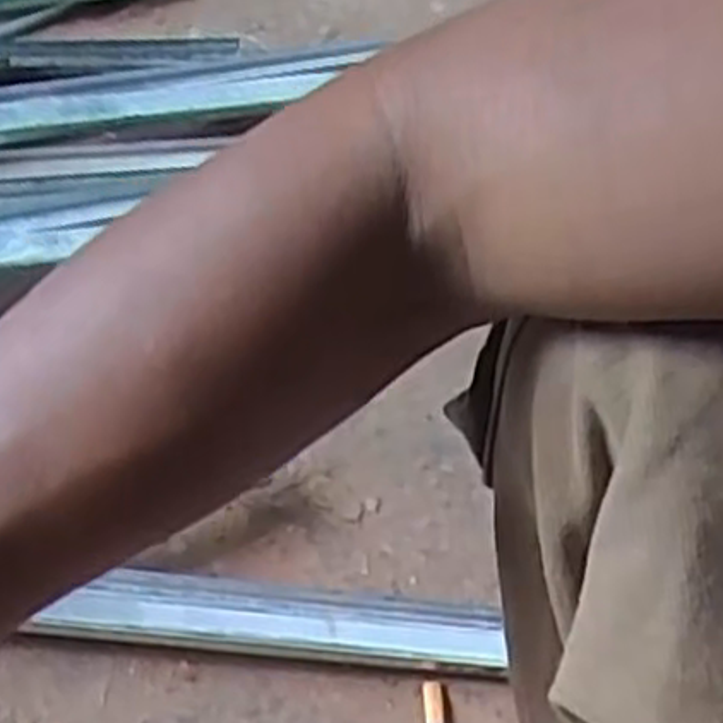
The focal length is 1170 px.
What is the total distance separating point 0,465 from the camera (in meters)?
0.27

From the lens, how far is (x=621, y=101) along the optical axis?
0.23m

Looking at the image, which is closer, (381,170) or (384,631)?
(381,170)

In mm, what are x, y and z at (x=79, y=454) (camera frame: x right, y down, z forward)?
(-65, 22, 270)

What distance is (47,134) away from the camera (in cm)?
88.6

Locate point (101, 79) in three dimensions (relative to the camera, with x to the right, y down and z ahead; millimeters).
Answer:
(-218, -237, 963)

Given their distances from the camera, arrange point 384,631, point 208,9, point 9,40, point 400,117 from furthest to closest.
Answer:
point 208,9 > point 9,40 > point 384,631 > point 400,117

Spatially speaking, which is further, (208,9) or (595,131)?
(208,9)

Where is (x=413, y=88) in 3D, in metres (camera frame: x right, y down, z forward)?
(0.012, -0.060, 0.255)

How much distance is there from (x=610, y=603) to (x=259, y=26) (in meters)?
0.94

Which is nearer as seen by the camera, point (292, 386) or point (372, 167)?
point (372, 167)

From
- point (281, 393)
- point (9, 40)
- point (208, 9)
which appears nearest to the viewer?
point (281, 393)

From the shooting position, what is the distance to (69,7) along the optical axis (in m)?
1.05

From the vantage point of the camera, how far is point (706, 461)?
0.822ft

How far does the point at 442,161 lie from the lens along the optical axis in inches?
9.86

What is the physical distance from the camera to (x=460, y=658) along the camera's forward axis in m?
0.64

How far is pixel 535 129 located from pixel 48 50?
2.799 feet

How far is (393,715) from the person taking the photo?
0.63m

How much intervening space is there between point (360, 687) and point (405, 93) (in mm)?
450

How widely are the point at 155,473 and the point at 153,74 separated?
2.551 feet

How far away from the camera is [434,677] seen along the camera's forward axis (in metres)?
0.64

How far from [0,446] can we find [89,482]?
0.077 ft

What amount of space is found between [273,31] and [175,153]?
0.790 ft
